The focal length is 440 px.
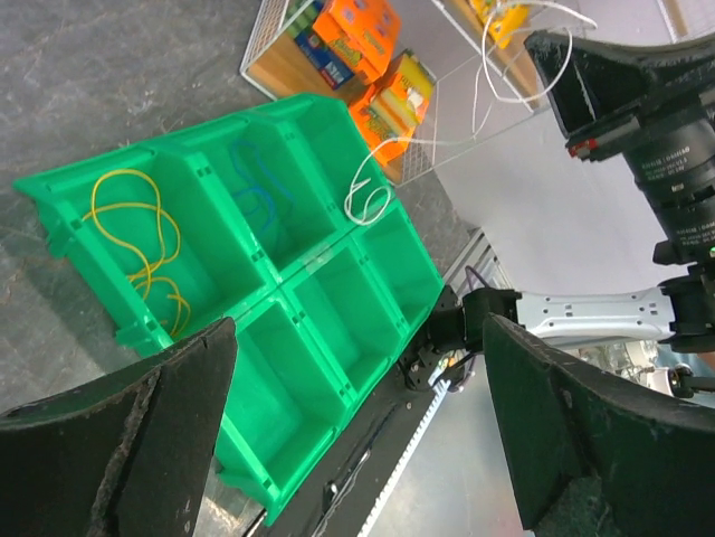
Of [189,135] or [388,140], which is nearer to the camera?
[189,135]

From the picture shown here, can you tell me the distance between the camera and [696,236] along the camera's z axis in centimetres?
31.2

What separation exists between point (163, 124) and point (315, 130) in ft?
0.65

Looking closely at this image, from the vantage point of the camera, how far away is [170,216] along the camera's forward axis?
432mm

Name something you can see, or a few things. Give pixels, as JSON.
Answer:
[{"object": "blue cable", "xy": [260, 188]}]

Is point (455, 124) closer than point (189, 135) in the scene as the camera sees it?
No

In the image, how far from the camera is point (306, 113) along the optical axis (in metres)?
0.58

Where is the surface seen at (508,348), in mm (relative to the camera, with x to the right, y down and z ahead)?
(41, 22, 123)

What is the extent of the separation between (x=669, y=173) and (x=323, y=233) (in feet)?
1.08

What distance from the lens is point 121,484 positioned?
0.08m

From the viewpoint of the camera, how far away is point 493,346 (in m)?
0.14

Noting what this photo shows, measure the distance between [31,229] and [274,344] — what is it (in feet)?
0.76

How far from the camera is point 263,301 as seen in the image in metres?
0.40

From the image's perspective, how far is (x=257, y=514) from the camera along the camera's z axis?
0.43m

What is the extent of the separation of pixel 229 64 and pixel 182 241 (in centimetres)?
25.3

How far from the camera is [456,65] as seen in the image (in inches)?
29.42

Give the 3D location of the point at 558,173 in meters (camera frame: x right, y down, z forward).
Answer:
(0.342, -0.168, 0.769)
